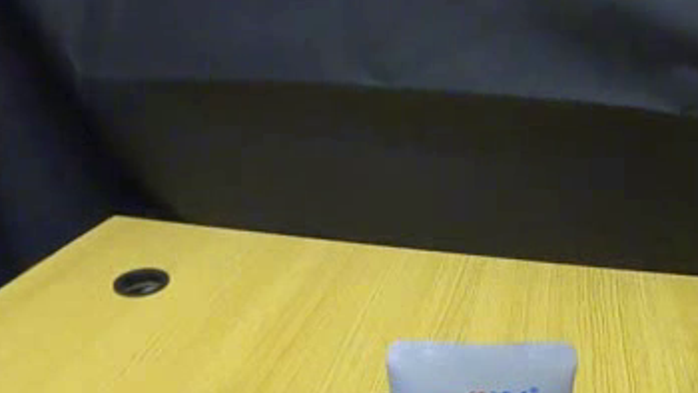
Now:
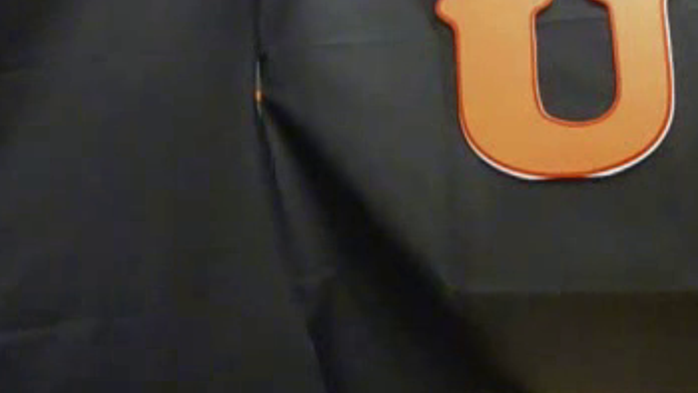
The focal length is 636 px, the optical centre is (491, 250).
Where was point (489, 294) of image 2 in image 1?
[115, 88]
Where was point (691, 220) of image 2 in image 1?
[339, 0]
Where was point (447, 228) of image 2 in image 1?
[84, 14]
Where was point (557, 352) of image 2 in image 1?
[180, 158]
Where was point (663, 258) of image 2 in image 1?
[300, 44]
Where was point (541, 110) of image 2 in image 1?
out of view
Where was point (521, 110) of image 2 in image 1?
out of view
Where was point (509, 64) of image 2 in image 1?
out of view
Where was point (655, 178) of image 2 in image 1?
out of view
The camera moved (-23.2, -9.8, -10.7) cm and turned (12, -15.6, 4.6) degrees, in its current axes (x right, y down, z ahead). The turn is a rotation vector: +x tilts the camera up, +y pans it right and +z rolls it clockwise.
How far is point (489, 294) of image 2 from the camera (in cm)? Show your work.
Same point in image 1: (115, 88)
Lens distortion: too large to triangulate
Depth by eye ≈ 79.0 cm
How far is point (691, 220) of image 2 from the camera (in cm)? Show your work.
Same point in image 1: (339, 0)
Lens distortion: too large to triangulate
Depth by eye ≈ 71.3 cm
